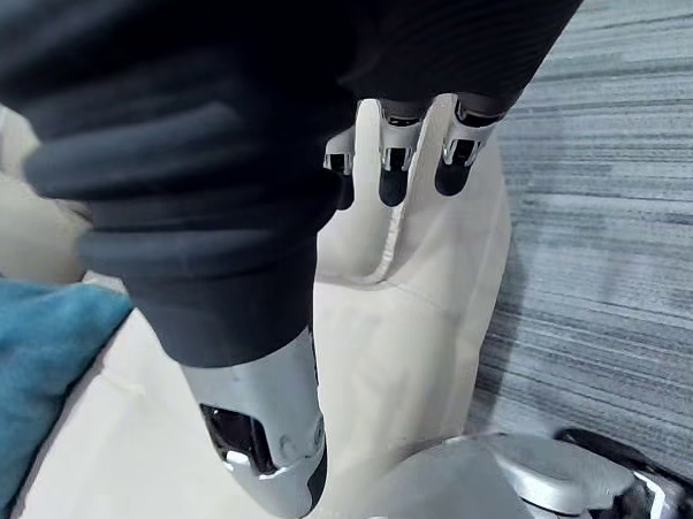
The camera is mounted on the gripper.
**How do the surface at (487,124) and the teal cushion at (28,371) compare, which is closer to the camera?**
The surface at (487,124), by the look of it.

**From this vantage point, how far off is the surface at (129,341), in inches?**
Looks like 16.2 in.

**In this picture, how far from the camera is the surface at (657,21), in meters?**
The depth is 0.668 m.

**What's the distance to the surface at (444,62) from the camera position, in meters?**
I'd estimate 0.075 m.

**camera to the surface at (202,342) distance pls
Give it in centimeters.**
I'd say 6.1 cm.

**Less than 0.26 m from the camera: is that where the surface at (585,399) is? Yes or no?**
No.

